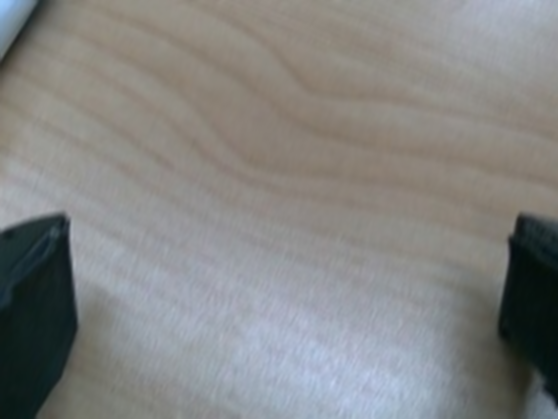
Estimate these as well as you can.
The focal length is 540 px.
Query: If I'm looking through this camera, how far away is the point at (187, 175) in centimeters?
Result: 11.8 cm
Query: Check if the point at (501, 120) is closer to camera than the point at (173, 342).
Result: no
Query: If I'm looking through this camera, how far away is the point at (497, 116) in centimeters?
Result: 13.1 cm
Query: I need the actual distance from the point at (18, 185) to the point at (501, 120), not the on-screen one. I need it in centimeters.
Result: 11.1 cm
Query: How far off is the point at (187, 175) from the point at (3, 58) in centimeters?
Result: 6.0 cm
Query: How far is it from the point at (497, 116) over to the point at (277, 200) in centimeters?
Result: 5.7 cm
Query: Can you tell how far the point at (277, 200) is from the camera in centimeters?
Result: 11.7 cm
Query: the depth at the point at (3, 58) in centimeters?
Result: 13.2 cm
